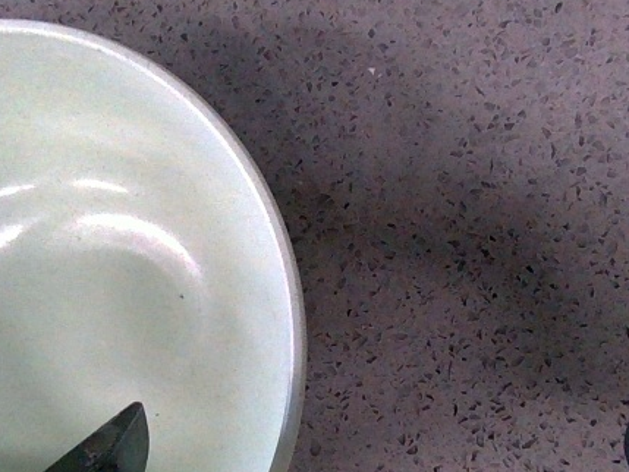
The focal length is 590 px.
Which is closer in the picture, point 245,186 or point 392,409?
point 245,186

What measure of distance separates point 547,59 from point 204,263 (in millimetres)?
111

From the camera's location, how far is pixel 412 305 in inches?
6.22

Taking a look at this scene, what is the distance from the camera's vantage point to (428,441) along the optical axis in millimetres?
151

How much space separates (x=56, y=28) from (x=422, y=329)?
0.110 meters

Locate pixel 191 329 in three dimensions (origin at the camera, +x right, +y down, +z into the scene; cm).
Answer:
(-3.5, 2.6, 16.4)

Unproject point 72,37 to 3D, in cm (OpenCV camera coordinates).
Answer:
(-4.6, -3.8, 11.6)

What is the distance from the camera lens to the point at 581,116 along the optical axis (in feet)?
0.526

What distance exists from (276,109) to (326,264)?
0.157 ft

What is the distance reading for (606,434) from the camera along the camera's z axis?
0.145 m

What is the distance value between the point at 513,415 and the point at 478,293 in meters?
0.033

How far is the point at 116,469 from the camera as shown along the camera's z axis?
0.276 feet

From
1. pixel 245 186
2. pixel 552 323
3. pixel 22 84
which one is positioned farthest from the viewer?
pixel 552 323

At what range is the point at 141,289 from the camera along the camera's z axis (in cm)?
16.8

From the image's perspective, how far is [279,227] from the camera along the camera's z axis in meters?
0.106

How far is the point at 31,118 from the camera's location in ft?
0.467

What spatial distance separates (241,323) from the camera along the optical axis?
159 millimetres

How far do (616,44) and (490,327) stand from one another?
8.5cm

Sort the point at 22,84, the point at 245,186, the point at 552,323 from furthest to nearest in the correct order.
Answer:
the point at 552,323, the point at 22,84, the point at 245,186

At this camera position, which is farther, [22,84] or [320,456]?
[320,456]

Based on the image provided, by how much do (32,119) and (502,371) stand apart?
13.4cm

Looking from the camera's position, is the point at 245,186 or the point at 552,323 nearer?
the point at 245,186

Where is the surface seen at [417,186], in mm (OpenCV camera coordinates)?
(29, -13, 163)
